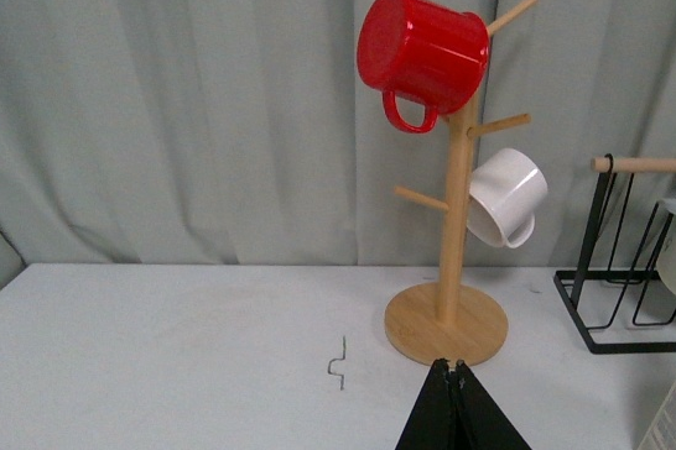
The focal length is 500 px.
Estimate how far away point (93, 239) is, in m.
0.590
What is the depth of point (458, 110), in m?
0.386
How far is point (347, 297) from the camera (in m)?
0.566
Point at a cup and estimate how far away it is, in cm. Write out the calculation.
Pixel: (421, 48)
Edges: (396, 127), (438, 5)
Size in pixels = sqrt((438 - 396)^2 + (127 - 5)^2) = 129 px
Physical size: about 8.4 cm
Depth = focal length * physical size / size in pixels = 500 * 8.4 / 129 = 32.6 cm
